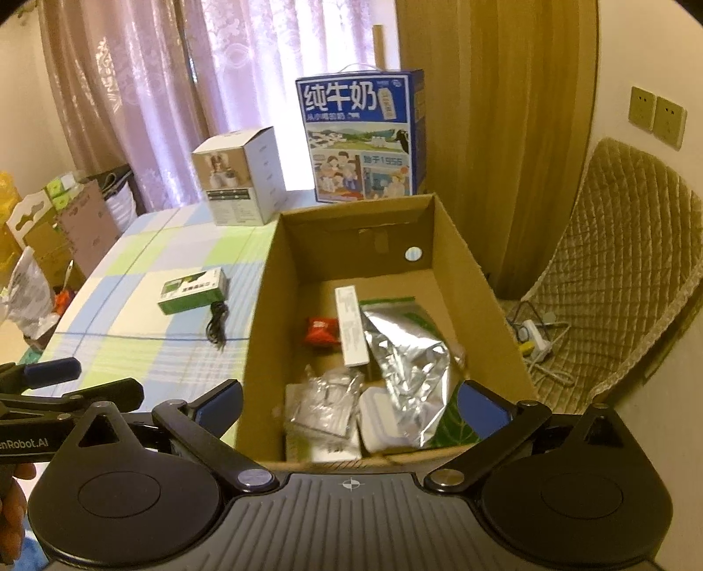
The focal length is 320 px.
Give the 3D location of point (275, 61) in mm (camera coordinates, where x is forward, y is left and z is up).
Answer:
(1126, 325, 1062)

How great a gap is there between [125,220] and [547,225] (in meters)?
1.809

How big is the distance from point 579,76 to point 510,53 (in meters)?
0.195

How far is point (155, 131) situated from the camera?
4.171 feet

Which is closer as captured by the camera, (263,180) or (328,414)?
(328,414)

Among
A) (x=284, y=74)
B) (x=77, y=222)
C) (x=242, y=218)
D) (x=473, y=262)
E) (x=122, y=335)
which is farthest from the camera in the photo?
(x=284, y=74)

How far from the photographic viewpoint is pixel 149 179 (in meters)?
1.450

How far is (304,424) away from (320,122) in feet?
1.701

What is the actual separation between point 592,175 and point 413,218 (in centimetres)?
50.9

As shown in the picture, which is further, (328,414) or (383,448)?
(328,414)

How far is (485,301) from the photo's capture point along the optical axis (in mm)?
281

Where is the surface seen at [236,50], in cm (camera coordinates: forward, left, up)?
(107.5, 50.4, 113.1)

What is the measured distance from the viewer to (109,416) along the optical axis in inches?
2.60

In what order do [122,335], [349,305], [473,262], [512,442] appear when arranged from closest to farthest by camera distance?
[512,442] → [473,262] → [349,305] → [122,335]

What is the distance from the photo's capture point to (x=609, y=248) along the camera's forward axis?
1.745ft

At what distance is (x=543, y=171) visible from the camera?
680 millimetres

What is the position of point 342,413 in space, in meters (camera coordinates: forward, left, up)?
(0.301, 0.007, -0.102)

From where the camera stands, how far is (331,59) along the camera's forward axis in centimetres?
111.1

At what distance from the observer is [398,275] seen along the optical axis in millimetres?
488

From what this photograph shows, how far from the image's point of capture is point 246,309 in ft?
1.568

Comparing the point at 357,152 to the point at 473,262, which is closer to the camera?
the point at 473,262

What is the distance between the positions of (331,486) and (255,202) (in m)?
0.625

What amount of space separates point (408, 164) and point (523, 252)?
51.9 cm
